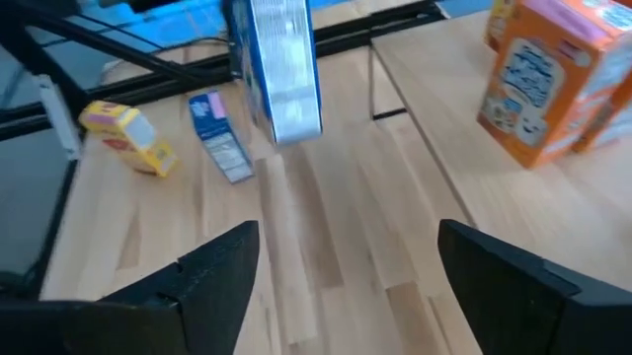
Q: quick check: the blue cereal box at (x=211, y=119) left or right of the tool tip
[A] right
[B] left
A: [B]
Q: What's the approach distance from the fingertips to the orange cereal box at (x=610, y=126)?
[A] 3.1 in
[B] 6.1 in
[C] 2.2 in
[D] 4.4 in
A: [B]
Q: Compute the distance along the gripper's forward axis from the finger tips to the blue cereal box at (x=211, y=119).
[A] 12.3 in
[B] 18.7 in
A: [A]
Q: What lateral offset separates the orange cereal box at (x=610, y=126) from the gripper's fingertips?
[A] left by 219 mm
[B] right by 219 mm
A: [B]
